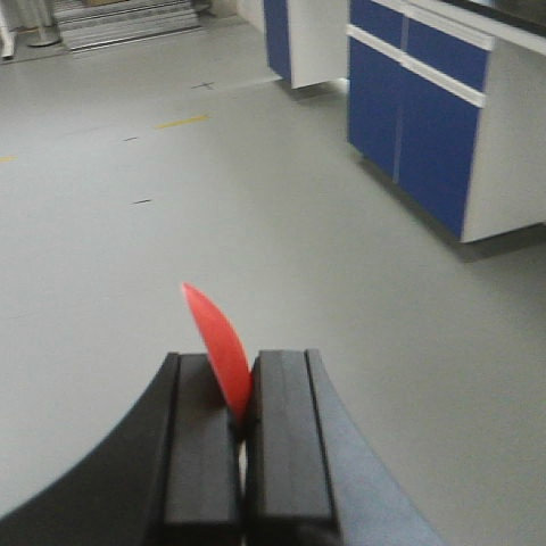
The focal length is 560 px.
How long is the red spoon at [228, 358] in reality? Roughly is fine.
1 inch.

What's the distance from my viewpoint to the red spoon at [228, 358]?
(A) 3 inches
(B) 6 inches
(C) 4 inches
(C)

